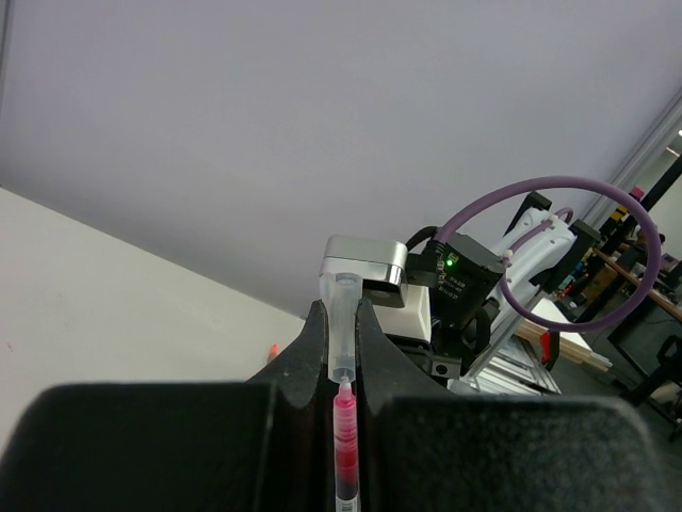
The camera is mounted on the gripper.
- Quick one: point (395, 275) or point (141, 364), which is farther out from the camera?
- point (141, 364)
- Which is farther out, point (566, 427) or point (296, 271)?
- point (296, 271)
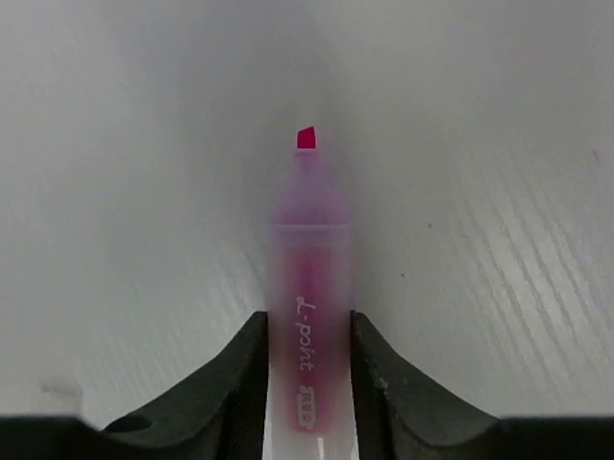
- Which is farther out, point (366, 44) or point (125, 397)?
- point (125, 397)
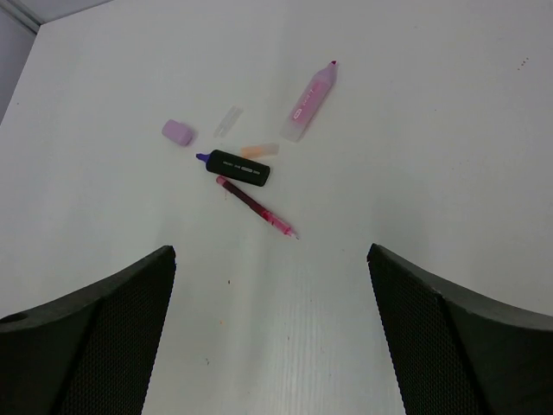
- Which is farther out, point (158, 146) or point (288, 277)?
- point (158, 146)
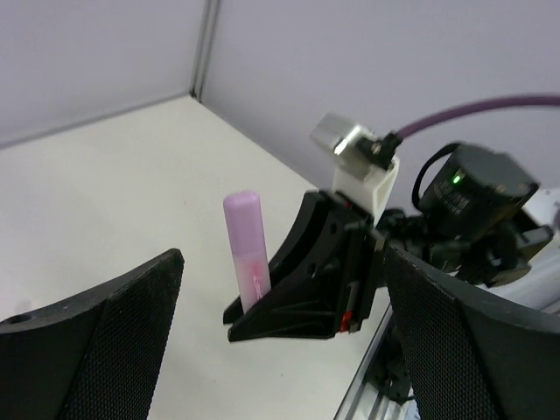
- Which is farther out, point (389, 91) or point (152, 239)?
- point (389, 91)
